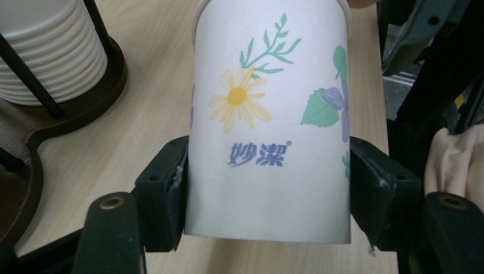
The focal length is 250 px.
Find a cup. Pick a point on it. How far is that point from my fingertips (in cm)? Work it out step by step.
Where the fingertips would meet: at (263, 153), depth ≈ 11.4 cm
Cup: at (269, 146), depth ≈ 5.9 cm
Ahead = object depth − fingertip depth = 5.9 − 11.4 = -5.5 cm
Right of the fingertips ≈ -0.3 cm
Down from the fingertips ≈ -0.5 cm
Total distance = √(ahead² + right² + down²) = √((-5.5)² + (-0.3)² + (-0.5)²) = 5.5 cm
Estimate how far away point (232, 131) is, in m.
0.06
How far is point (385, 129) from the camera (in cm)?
20.2
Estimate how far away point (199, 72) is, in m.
0.08
